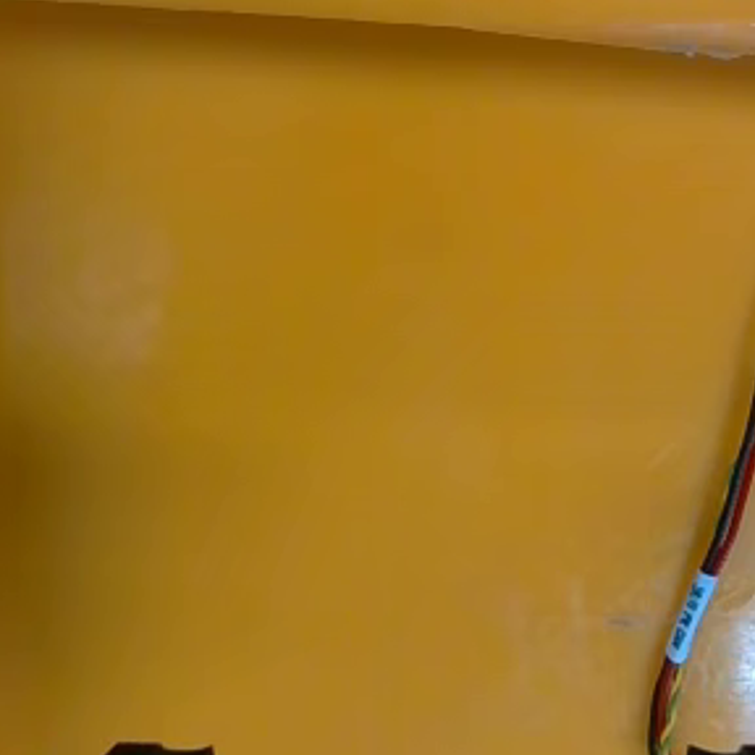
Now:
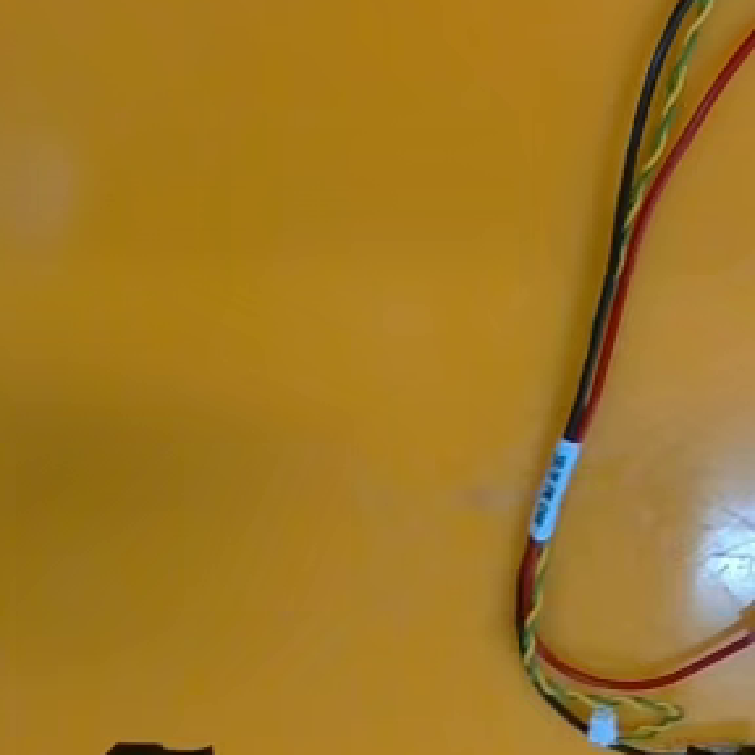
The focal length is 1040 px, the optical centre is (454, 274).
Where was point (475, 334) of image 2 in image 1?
[629, 479]
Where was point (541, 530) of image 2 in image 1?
[678, 653]
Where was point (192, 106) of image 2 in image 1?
[403, 283]
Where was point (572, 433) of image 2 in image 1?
[709, 567]
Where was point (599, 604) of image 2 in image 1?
[723, 722]
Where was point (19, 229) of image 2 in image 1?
[245, 382]
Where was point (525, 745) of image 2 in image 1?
out of view
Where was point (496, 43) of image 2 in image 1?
[663, 237]
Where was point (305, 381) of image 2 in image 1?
[477, 517]
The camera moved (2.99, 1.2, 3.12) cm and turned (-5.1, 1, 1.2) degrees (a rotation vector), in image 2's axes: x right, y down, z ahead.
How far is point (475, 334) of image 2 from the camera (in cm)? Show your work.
Match in image 1: (629, 479)
Lens distortion: small
Corrected for the turn = (629, 479) rotated by (5.1, -1, -1.2) degrees = (611, 380)
Parallax in x = 611 − 475 = 136 px
Pixels from centre = 611 − 454 = 157 px
Depth = (focal length × move right − pixels from centre × move ahead) ÷ parallax = (1040 × 2.99 − 157 × 3.12) ÷ 136 = (3109.6 − 489.84) ÷ 136 = 2619.76 ÷ 136 = 19.3 cm
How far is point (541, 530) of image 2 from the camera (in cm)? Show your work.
Match in image 1: (678, 653)
Lens distortion: small
Corrected for the turn = (678, 653) rotated by (5.1, -1, -1.2) degrees = (660, 546)
Parallax in x = 660 − 541 = 119 px
Pixels from centre = 660 − 454 = 206 px
Depth = (focal length × move right − pixels from centre × move ahead) ÷ parallax = (1040 × 2.99 − 206 × 3.12) ÷ 119 = (3109.6 − 642.72) ÷ 119 = 2466.88 ÷ 119 = 20.7 cm
